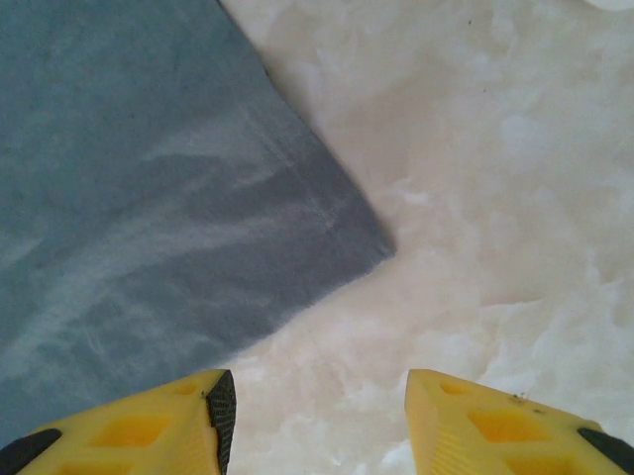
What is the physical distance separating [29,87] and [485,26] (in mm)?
298

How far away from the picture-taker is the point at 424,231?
0.172 m

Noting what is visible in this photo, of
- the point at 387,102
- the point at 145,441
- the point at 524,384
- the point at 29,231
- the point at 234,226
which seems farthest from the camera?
the point at 29,231

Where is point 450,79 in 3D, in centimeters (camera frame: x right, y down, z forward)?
(5.8, -7.0, 16.8)

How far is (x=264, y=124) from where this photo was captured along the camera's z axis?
0.662 ft

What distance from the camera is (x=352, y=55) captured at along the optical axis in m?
0.184

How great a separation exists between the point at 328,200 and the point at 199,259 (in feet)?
0.269

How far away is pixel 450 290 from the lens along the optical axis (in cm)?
16.7

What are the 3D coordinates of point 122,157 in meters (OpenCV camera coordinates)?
(-0.121, -0.052, 0.240)

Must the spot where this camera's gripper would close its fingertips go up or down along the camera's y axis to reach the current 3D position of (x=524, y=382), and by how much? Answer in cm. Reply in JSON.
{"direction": "down", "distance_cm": 2.2}

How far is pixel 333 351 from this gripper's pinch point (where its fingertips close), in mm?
96

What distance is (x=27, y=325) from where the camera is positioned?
0.897 ft

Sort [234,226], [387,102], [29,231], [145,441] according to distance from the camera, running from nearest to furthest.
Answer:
[145,441] < [387,102] < [234,226] < [29,231]

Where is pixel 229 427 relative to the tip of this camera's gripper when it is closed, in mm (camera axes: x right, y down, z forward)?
(-21, 8, -3)

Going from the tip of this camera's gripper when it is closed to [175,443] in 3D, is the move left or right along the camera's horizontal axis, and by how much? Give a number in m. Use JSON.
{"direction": "left", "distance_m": 0.023}

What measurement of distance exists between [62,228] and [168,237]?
92 millimetres

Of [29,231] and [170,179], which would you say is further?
[29,231]

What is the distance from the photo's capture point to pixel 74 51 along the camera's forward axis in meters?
0.257

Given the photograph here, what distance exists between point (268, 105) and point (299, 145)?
0.094ft

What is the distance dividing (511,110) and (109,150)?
227 mm

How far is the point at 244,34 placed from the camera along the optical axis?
207mm

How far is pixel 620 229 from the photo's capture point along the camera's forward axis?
0.474 feet

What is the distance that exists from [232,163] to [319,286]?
8.1 centimetres

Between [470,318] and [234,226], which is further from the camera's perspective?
[234,226]

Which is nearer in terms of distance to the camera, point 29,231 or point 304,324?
point 304,324

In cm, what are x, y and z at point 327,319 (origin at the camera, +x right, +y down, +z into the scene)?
(0.5, 3.7, 18.9)

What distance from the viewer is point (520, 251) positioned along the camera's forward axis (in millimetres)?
157
